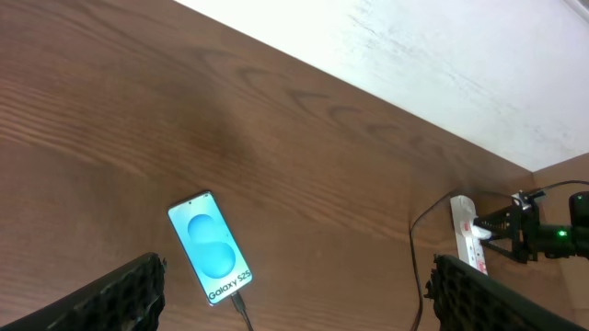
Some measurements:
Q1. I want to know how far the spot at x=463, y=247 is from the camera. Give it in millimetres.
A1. 660 millimetres

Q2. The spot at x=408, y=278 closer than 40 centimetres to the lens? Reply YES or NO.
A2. NO

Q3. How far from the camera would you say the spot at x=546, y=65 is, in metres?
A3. 0.617 metres

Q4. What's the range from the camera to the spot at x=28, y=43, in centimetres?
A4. 41.7 centimetres

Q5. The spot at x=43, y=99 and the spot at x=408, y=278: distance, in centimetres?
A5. 65.9 centimetres

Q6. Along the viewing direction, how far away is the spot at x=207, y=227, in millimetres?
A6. 429 millimetres

